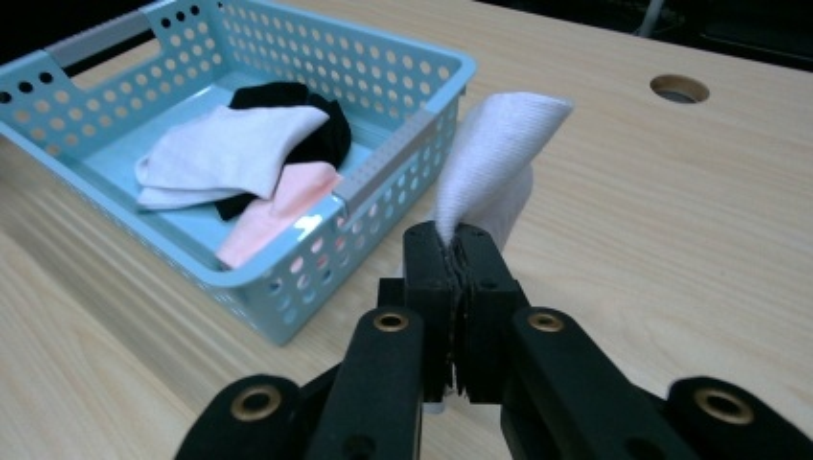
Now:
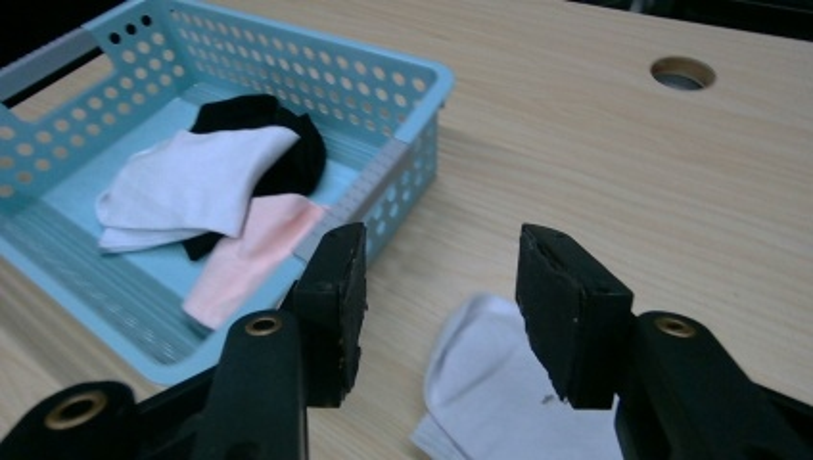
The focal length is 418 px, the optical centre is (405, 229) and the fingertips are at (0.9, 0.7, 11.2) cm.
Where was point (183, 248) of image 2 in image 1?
[215, 208]
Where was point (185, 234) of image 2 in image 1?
[220, 195]
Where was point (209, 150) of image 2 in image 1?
[247, 123]
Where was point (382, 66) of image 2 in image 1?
[412, 55]
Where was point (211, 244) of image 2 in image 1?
[243, 205]
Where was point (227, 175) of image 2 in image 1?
[263, 144]
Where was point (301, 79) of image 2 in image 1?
[334, 68]
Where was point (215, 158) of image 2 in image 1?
[252, 129]
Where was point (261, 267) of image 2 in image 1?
[290, 225]
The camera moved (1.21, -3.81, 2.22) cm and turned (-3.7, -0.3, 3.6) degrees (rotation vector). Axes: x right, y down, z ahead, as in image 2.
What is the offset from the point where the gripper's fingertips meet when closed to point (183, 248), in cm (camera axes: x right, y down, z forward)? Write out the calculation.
Same point in image 1: (215, 208)
Lens distortion: small
Without the rotation = (215, 208) rotated by (3.7, 0.3, -3.6) degrees = (215, 193)
Shift in y = 193 - 248 = -55 px
Pixels from centre = 193 - 229 = -36 px
Depth = (focal length * move down - pixels from centre * move ahead) / shift = (418 * (-3.81) - (-36) * 2.22) / (-55) = (-1592.58 - (-79.92)) / (-55) = -1512.66 / (-55) = 27.5 cm
Right of the camera ≈ -14.8 cm
Down from the camera ≈ 1.2 cm
Offset = (right, down, depth) - fingertips = (-14.8, 1.2, 27.5) - (0.9, 0.7, 11.2) = (-15.7, 0.5, 16.3) cm
Between the fingers? no
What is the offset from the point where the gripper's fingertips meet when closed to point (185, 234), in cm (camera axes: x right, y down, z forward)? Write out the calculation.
Same point in image 1: (220, 195)
Lens distortion: small
Without the rotation = (220, 195) rotated by (3.7, 0.3, -3.6) degrees = (219, 179)
Shift in y = 179 - 234 = -55 px
Pixels from centre = 179 - 229 = -50 px
Depth = (focal length * move down - pixels from centre * move ahead) / shift = (418 * (-3.81) - (-50) * 2.22) / (-55) = (-1592.58 - (-111)) / (-55) = -1481.58 / (-55) = 26.9 cm
Right of the camera = (x - centre x) * depth / focal length = (185 - 405) * 26.9 / 418 = -14.2 cm
Down from the camera = (y - centre y) * depth / focal length = (234 - 229) * 26.9 / 418 = 0.3 cm
Offset = (right, down, depth) - fingertips = (-14.2, 0.3, 26.9) - (0.9, 0.7, 11.2) = (-15.1, -0.4, 15.7) cm
Between the fingers? no
